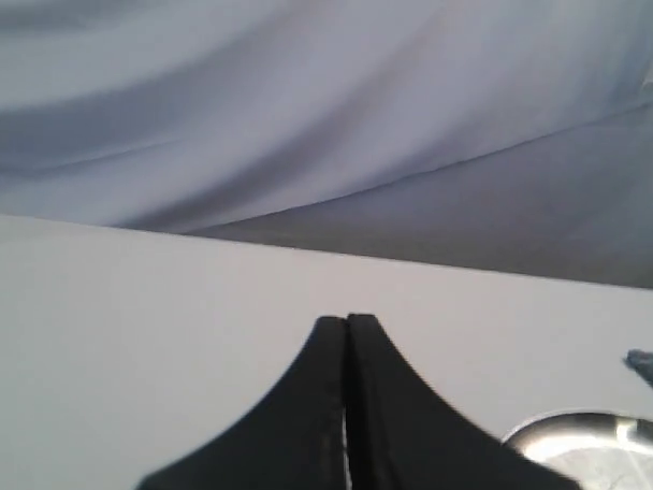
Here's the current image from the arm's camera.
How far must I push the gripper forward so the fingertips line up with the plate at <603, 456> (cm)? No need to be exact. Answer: 22cm.
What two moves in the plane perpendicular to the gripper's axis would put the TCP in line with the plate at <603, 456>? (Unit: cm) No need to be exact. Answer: 20cm to the right, 23cm down.
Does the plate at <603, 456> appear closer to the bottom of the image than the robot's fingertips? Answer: Yes.
